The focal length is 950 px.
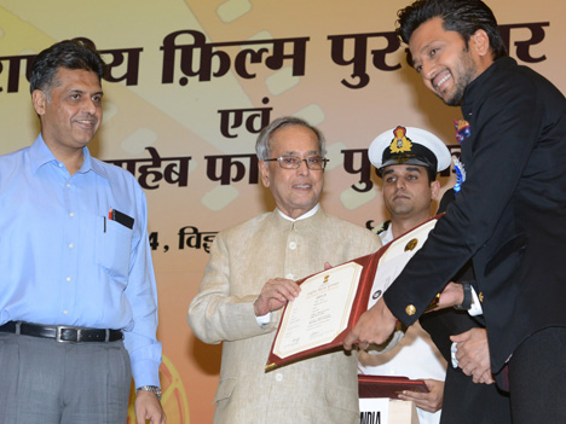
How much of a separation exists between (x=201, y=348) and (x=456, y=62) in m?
3.57

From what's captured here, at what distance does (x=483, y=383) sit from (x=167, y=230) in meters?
3.61

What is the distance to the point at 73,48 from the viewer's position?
3.28 m

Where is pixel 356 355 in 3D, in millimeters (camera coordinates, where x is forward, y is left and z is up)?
(3117, -241, -474)

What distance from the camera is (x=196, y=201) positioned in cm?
609

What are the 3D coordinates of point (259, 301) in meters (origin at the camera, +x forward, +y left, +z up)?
(2.95, 0.07, -0.28)

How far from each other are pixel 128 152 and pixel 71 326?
3.40 metres

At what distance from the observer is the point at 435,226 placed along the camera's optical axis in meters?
2.57

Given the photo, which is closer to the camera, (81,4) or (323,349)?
(323,349)

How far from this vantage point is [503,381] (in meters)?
2.45

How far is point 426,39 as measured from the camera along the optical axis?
2738 mm

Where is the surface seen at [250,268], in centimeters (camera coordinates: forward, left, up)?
(316, 11, -19)

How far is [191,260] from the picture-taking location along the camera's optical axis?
5.99m

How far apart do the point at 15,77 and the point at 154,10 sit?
42.6 inches

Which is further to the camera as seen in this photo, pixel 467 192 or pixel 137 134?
pixel 137 134

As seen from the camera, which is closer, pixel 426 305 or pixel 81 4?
pixel 426 305

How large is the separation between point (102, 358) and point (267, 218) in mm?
759

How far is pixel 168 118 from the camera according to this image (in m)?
6.24

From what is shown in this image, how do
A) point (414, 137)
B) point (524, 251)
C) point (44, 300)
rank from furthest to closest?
point (414, 137), point (44, 300), point (524, 251)

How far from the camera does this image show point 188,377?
580 centimetres

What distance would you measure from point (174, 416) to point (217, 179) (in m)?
1.50

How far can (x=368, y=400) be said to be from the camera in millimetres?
3335

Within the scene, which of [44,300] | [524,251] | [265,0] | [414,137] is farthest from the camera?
[265,0]
